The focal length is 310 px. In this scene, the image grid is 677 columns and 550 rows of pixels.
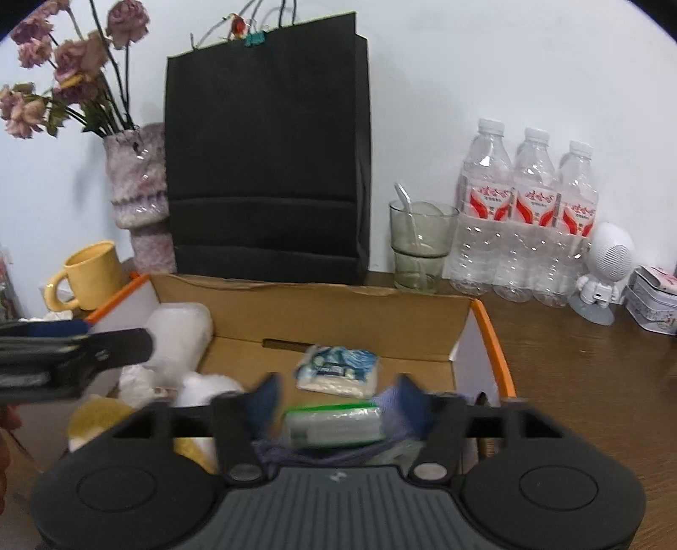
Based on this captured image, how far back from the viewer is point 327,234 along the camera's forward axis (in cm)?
33.1

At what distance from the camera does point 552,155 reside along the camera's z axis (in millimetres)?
315

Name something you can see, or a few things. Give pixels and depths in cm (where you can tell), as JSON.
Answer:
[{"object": "green-and-white pack", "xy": [332, 425], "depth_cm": 14.4}, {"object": "blue tissue pack", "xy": [339, 370], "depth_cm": 25.0}, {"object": "spoon", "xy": [403, 194], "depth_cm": 39.9}, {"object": "tin", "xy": [656, 301]}]

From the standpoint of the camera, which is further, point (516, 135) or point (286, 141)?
point (516, 135)

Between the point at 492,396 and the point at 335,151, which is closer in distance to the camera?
the point at 492,396

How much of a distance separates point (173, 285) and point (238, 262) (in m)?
0.10

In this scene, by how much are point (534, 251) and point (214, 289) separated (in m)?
0.38

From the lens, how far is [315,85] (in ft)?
0.83

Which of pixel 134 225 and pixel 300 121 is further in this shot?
pixel 134 225

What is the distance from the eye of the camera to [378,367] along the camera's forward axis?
282 mm

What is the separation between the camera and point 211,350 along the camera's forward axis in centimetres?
30.0

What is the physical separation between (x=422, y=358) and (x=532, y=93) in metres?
0.36

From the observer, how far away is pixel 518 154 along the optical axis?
0.32m

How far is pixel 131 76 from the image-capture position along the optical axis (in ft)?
1.19

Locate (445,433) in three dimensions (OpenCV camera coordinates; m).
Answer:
(0.026, 0.032, 0.071)

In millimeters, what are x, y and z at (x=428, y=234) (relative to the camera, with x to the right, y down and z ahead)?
(102, -83, 349)

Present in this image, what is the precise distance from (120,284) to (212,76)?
0.33 metres

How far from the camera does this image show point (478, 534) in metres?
0.04
